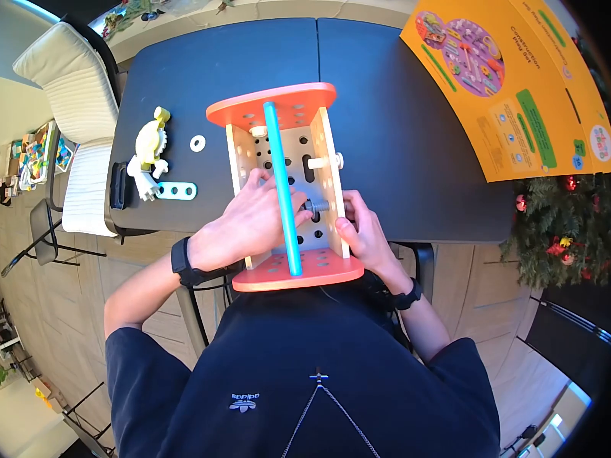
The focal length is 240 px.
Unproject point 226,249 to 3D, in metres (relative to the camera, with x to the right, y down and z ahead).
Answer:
(-0.093, 0.025, 0.267)

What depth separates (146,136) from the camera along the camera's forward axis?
0.38 meters

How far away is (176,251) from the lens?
0.26m

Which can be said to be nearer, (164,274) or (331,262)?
(164,274)

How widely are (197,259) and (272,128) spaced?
18.7 cm

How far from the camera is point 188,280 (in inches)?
10.31

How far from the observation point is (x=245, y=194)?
1.022 feet

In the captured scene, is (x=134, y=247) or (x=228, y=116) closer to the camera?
(x=228, y=116)

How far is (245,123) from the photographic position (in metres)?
0.33

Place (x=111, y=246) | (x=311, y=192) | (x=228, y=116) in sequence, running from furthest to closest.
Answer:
(x=111, y=246) → (x=311, y=192) → (x=228, y=116)

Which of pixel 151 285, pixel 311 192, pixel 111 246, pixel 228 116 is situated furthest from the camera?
pixel 111 246

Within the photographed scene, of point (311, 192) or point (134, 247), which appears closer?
point (311, 192)

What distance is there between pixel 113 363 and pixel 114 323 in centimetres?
7.1

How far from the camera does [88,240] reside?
1.15 m

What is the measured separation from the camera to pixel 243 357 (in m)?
0.30

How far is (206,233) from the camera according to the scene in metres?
0.27

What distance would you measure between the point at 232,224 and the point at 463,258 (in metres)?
1.32

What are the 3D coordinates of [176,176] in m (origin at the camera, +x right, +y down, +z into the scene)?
(-0.263, -0.108, 0.421)

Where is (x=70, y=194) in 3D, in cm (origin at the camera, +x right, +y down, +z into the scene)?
(-122.2, -17.8, 74.9)

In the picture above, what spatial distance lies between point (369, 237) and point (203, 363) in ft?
1.04

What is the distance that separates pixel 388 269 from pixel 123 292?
1.334ft

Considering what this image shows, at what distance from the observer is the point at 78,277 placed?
1.16 m

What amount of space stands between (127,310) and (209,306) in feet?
3.37
